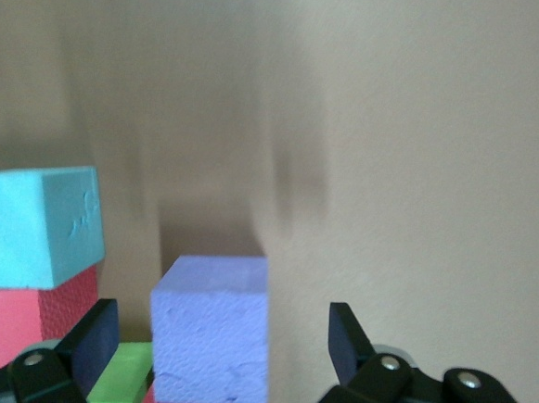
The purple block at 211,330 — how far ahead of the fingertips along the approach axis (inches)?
0.5 in.
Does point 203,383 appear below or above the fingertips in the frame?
Point 203,383 appears below the fingertips in the frame.
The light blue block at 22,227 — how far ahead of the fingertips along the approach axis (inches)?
0.8 in.
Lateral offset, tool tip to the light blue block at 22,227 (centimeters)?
About 10.4 cm to the left.
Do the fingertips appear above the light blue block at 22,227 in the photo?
No.
